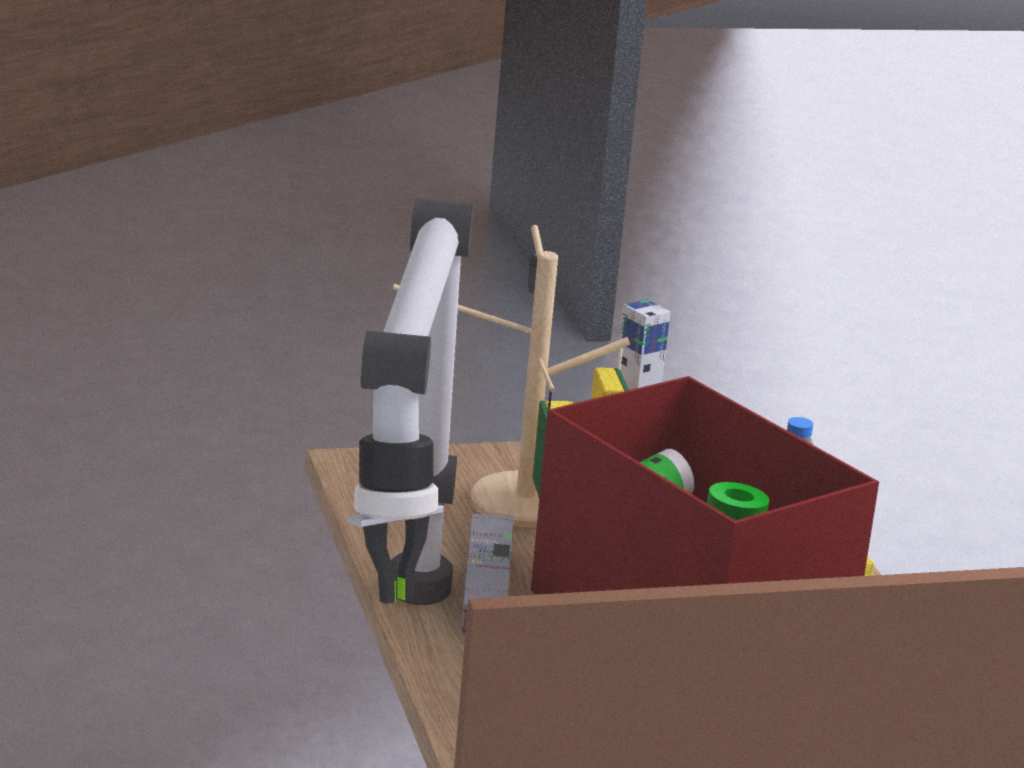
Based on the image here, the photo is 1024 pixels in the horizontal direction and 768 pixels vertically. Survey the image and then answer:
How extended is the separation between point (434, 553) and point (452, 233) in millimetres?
416

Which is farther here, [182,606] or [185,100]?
[185,100]

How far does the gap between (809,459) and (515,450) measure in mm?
541

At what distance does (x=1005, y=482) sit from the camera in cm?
450.6

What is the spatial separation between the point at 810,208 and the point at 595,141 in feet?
3.85

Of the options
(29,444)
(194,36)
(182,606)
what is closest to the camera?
(182,606)

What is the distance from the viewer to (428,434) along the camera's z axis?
2.48 m

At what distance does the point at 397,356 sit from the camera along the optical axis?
83.32 inches

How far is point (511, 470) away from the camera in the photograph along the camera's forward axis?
9.509 ft

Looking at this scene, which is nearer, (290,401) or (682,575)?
(682,575)

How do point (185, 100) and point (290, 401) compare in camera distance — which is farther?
point (185, 100)

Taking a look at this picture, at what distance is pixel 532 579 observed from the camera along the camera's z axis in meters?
2.62

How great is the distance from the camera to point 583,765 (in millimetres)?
2194

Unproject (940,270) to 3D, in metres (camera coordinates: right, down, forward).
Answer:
(1.003, -0.266, 5.556)

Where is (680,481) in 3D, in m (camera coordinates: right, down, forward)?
(0.184, 0.106, 2.585)

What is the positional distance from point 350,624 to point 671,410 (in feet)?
4.23

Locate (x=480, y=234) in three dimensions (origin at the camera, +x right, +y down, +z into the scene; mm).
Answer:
(-73, -348, 5526)

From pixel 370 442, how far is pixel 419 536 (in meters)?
0.11

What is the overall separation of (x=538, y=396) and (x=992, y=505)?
6.176ft

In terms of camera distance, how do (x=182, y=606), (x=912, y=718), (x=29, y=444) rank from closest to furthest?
(x=912, y=718), (x=182, y=606), (x=29, y=444)

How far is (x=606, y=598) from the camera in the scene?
6.997 ft

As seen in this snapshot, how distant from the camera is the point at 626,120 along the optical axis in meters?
4.79

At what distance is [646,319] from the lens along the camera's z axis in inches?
113.14
